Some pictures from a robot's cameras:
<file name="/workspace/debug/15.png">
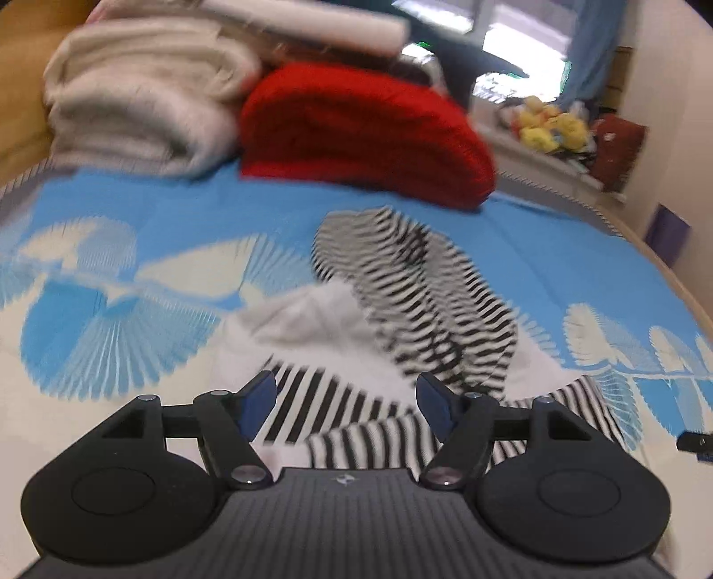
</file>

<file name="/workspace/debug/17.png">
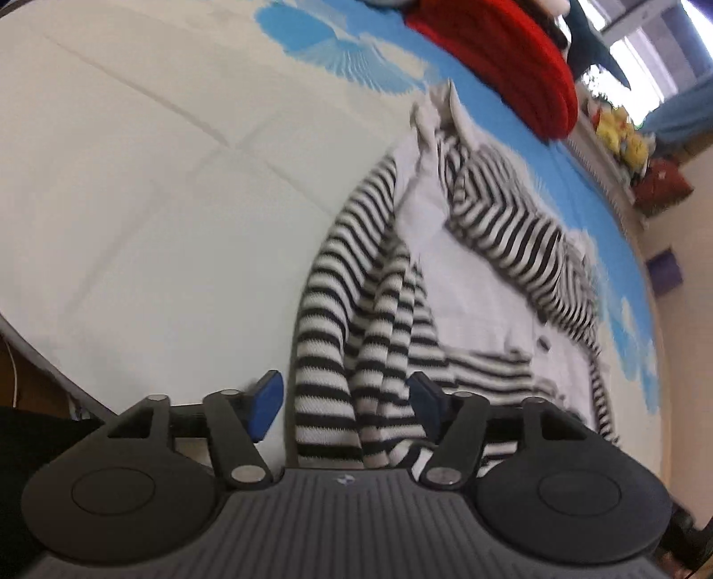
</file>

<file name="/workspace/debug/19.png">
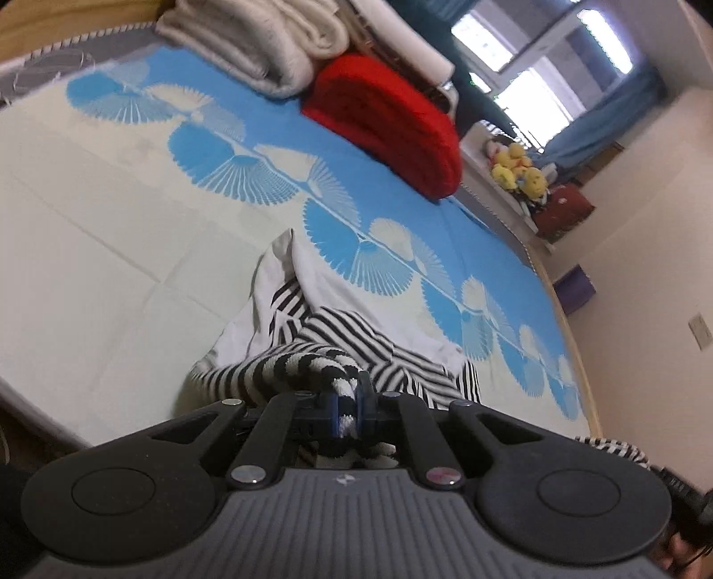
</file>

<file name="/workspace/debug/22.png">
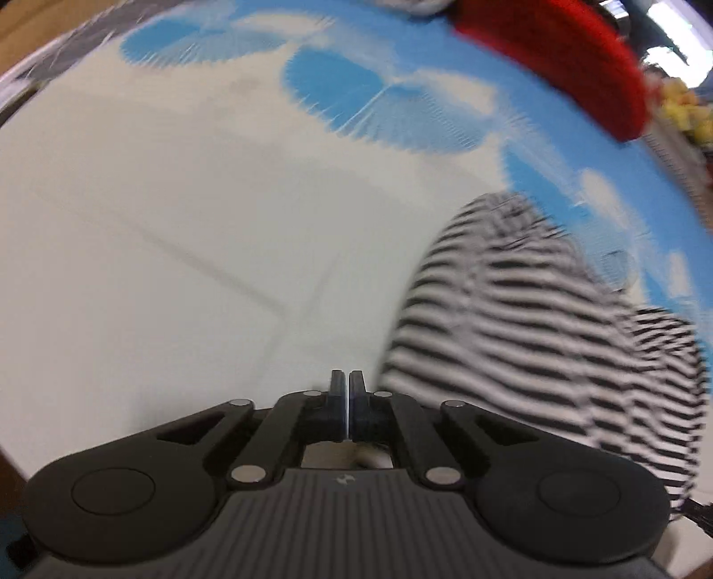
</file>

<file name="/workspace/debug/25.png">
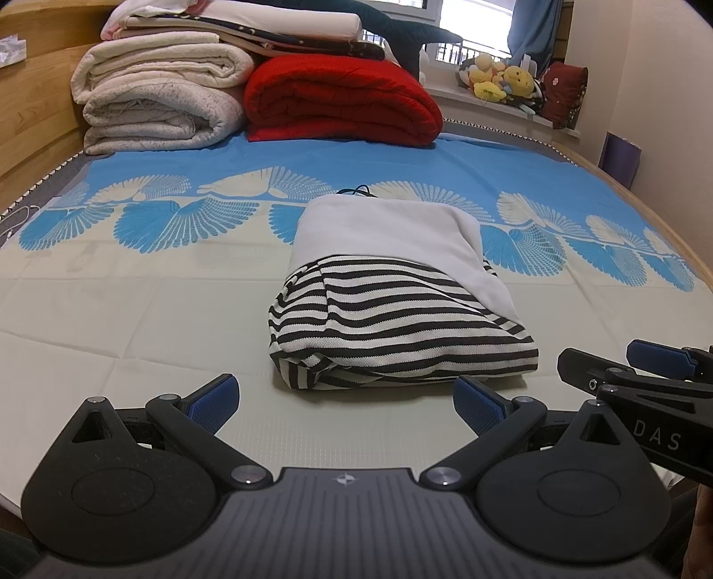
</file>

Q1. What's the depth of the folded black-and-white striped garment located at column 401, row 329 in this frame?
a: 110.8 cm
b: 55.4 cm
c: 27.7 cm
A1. c

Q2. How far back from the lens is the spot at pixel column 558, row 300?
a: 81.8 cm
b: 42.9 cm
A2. b

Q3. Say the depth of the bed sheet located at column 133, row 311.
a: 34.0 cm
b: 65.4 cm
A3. a

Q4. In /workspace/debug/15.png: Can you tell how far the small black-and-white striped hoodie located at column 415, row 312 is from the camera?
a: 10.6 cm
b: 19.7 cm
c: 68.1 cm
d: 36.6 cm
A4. d

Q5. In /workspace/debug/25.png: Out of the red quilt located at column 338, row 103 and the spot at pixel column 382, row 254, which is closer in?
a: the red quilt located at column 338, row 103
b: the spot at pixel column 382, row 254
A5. b

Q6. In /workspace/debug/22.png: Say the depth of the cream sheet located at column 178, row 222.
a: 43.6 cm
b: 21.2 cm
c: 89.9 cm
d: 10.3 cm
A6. b

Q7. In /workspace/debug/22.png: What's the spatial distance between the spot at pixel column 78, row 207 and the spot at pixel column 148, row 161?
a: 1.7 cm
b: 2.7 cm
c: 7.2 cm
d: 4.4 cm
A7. c

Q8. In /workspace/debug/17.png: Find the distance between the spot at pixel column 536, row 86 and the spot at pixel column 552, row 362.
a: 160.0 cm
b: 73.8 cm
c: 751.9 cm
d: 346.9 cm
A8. b

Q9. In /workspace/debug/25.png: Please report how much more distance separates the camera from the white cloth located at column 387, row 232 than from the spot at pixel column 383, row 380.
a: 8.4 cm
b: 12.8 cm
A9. a

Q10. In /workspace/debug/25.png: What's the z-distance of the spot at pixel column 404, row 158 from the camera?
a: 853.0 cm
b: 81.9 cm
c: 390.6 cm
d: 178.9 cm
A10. b

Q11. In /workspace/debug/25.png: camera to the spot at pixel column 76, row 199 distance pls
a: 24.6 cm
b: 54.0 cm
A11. b

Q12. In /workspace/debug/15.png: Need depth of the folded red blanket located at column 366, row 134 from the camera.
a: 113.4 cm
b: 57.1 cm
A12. b

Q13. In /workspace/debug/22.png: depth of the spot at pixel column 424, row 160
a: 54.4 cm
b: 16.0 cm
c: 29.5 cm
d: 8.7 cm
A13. c

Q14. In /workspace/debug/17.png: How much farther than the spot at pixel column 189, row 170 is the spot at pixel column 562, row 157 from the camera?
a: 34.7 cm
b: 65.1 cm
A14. b

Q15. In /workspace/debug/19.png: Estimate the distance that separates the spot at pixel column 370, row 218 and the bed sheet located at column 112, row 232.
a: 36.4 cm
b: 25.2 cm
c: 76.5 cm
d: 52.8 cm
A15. d

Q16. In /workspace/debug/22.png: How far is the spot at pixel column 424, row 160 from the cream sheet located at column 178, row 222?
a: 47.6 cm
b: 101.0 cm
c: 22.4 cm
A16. c

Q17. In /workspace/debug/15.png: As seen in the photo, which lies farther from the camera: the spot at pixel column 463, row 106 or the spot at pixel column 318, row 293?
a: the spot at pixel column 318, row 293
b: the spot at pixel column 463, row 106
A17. b

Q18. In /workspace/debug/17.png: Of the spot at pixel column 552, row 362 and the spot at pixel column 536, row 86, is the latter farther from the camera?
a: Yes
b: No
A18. a

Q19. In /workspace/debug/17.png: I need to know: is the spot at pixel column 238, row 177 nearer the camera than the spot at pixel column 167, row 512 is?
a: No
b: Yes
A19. a

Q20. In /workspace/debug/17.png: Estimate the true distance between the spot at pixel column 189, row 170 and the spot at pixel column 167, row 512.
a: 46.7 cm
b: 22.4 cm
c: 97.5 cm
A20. b

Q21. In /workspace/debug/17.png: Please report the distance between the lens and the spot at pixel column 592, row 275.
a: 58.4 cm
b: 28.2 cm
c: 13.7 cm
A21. a

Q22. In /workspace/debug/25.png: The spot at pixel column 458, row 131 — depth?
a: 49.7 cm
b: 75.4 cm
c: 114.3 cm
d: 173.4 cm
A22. c

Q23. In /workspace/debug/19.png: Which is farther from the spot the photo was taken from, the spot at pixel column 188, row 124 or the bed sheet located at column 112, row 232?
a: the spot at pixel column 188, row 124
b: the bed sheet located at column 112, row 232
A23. a

